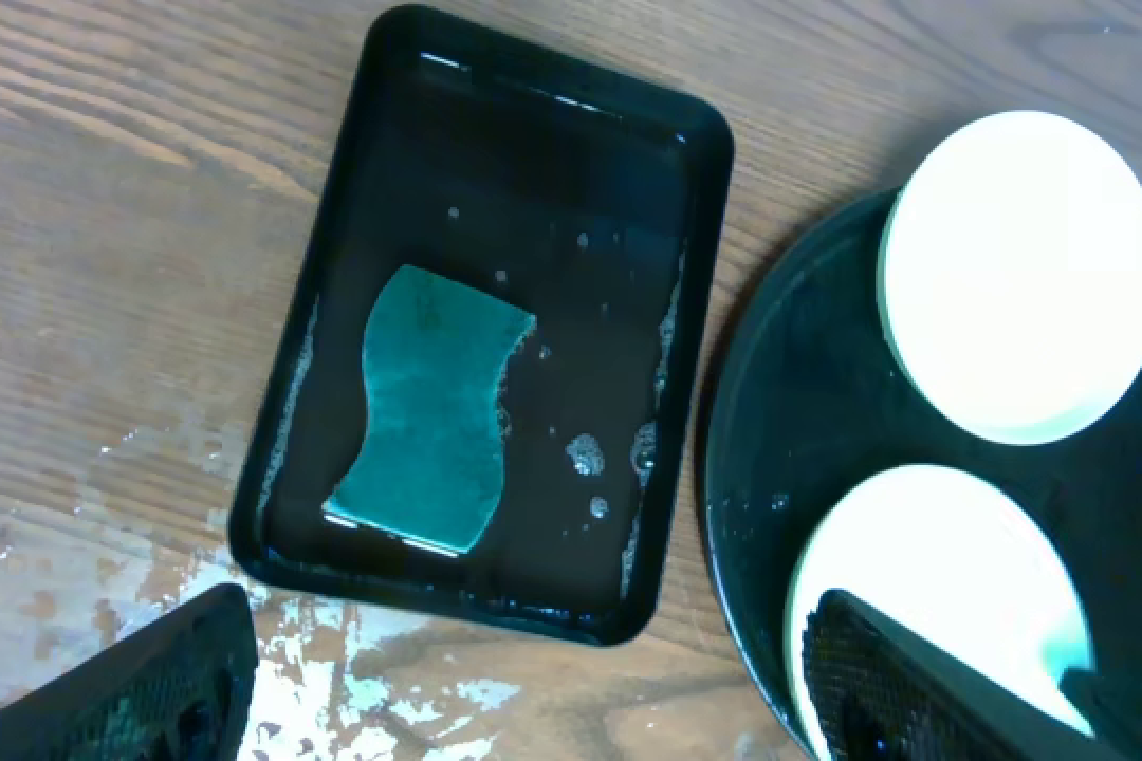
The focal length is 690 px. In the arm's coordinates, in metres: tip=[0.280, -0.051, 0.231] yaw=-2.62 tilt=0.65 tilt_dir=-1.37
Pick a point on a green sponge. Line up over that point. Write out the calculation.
Green sponge: pixel (421, 487)
Where the gripper would land: (415, 531)
Offset right in the image ≈ 0.002 m
Offset up in the image ≈ 0.020 m
Image right, in the arm's axes = (cos(yaw), sin(yaw)) = (cos(-2.62), sin(-2.62)) = (-0.867, -0.498)
Image up, in the arm's axes = (-sin(yaw), cos(yaw)) = (0.498, -0.867)
Move = offset right * image right + offset up * image up = 0.002 * (-0.867, -0.498) + 0.020 * (0.498, -0.867) = (0.008, -0.018) m
Goal = tip + move = (0.280, -0.051) + (0.008, -0.018) = (0.288, -0.069) m
Length of the move = sqrt(0.008^2 + (-0.018)^2) = 0.01970 m
Lined up already (within 0.02 m)? 0.01970 < 0.02, so yes
